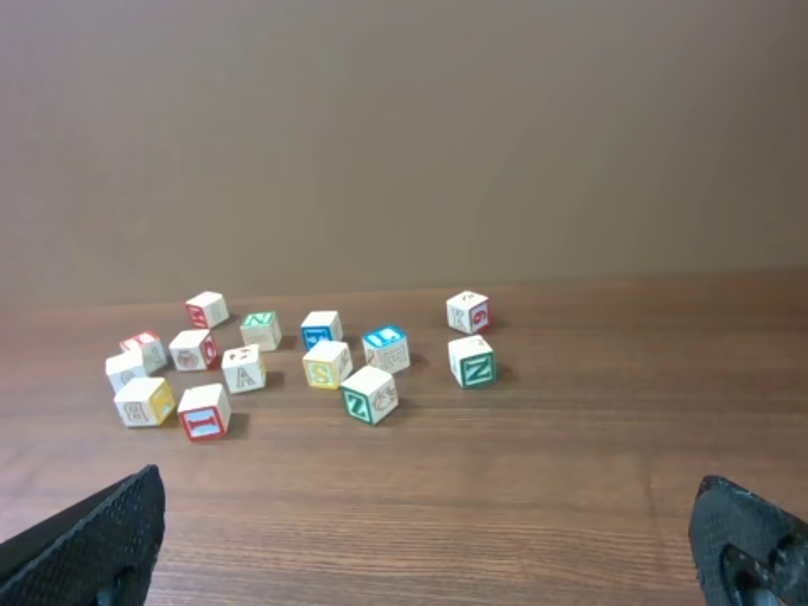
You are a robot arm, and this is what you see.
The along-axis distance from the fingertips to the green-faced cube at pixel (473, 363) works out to 31 cm.
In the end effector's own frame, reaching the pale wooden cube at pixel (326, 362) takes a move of 9 cm left, 17 cm down and 33 cm forward.
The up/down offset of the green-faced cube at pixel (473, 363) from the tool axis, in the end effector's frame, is 16 cm down.
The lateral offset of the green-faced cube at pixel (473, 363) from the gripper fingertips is 3 cm right.
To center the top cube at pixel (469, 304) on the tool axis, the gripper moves 4 cm right and 15 cm down.
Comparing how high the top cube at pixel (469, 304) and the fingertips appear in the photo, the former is higher.
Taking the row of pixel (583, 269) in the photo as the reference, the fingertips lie below it.
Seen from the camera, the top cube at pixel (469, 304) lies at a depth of 52 cm.
